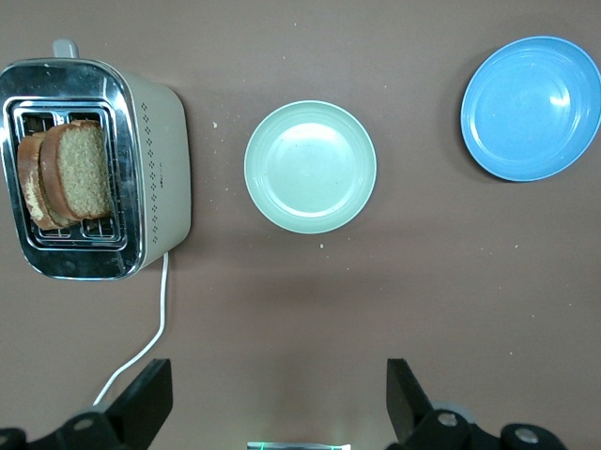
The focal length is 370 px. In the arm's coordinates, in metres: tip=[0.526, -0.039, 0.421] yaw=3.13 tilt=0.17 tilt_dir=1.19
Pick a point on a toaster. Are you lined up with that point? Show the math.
Toaster: at (47, 93)
Spot straight below the gripper: (313, 201)
Gap right in the image ≈ -0.274 m
Gap up in the image ≈ 0.153 m
Image right, in the arm's axes = (cos(yaw), sin(yaw)) = (cos(3.13), sin(3.13)) = (-1.000, 0.012)
Image up, in the arm's axes = (-sin(yaw), cos(yaw)) = (-0.012, -1.000)
Move = gap right · image right + gap up · image up = -0.274 · (-1.000, 0.012) + 0.153 · (-0.012, -1.000) = (0.272, -0.156) m
New position = tip + move = (0.526, -0.039) + (0.272, -0.156) = (0.798, -0.195) m
Length of the move = √(0.272² + (-0.156)²) = 0.314 m
Lined up (within 0.02 m)? 0.314 ≥ 0.02, so no
